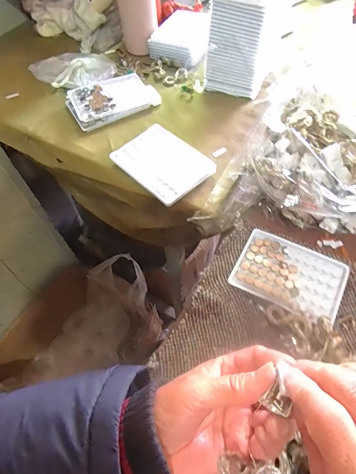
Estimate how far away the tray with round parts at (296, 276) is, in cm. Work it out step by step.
Endpoints: (240, 254), (342, 297)
Real size ≈ 14.0 cm
Size in the image = √((342 - 240)² + (297 - 254)²) = 111 px
Focal length ≈ 320 px
Distance from the camera = focal length × real size / size in the image = 320 × 14.0 / 111 = 40.4 cm
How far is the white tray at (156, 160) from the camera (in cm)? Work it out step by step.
Endpoints: (110, 154), (216, 171)
Real size ≈ 15.5 cm
Size in the image = √((216 - 110)² + (171 - 154)²) = 107 px
Distance from the camera = focal length × real size / size in the image = 320 × 15.5 / 107 = 46.4 cm
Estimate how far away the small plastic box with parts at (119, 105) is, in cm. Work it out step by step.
Endpoints: (74, 118), (153, 87)
Real size ≈ 15.0 cm
Size in the image = √((153 - 74)² + (118 - 87)²) = 85 px
Distance from the camera = focal length × real size / size in the image = 320 × 15.0 / 85 = 56.5 cm
